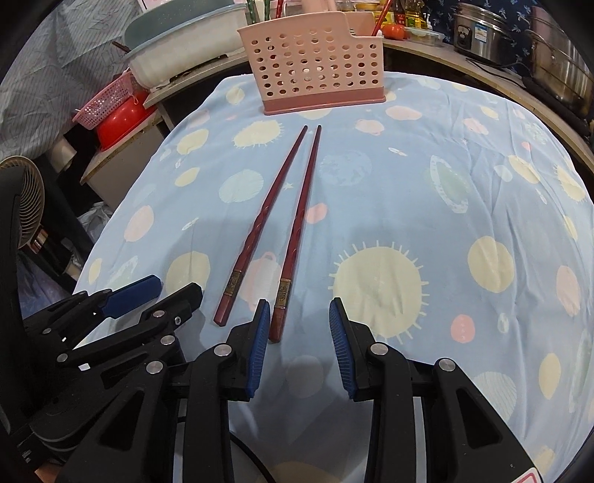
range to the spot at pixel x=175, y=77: 0.492 m
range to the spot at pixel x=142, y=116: 0.547 m
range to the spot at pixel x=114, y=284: 0.175 m
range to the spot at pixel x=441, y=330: 0.115 m
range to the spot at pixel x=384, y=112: 0.247 m
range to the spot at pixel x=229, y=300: 0.147 m
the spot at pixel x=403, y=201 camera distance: 0.169 m
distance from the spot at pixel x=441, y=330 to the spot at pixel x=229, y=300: 0.138 m
